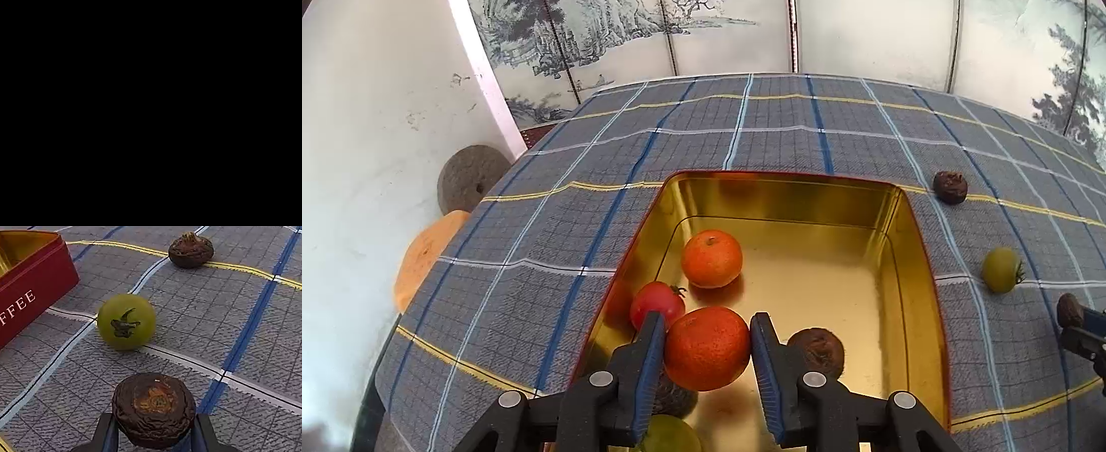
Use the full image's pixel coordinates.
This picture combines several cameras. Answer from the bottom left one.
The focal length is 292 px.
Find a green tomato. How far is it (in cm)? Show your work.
Pixel: (126, 321)
Endpoints: (96, 322), (155, 322)
Span in pixels = 155 - 96 = 59 px
True span ~ 3.8 cm
Depth = focal length * true span / span in pixels = 292 * 3.8 / 59 = 18.8 cm
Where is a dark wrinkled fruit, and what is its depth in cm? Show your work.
Pixel: (154, 409)
Endpoints: (111, 405), (194, 416)
Span in pixels = sqrt((194 - 111)**2 + (416 - 405)**2) = 84 px
True span ~ 3.4 cm
Depth = focal length * true span / span in pixels = 292 * 3.4 / 84 = 11.8 cm
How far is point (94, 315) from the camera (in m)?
0.224
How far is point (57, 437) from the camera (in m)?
0.153
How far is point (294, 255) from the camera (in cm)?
24.2
